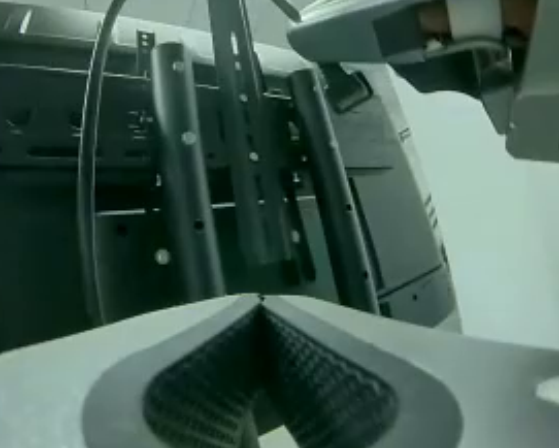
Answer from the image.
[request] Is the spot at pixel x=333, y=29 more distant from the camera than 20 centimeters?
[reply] no
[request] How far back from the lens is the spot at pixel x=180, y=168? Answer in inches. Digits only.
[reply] 11.8
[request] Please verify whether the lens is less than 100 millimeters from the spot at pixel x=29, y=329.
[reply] no
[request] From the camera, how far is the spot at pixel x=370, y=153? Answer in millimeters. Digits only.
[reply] 553
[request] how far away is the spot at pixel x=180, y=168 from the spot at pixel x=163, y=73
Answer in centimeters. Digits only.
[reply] 11.6
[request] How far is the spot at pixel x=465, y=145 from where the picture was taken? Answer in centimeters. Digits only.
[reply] 132.7
